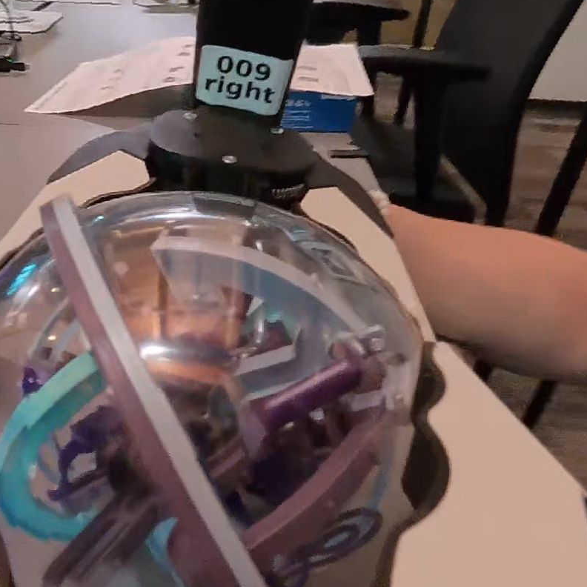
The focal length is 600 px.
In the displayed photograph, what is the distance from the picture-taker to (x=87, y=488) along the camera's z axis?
0.415 ft

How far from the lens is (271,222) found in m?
0.16

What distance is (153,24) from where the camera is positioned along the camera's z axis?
1365 millimetres

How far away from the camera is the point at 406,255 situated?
425mm

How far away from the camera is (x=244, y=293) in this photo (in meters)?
0.14

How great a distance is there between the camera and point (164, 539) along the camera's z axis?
12.5 cm

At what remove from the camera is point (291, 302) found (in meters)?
0.14

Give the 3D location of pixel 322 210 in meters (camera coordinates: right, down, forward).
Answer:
(0.008, -0.031, 0.255)

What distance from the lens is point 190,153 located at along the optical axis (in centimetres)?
25.8

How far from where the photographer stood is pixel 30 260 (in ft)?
0.49
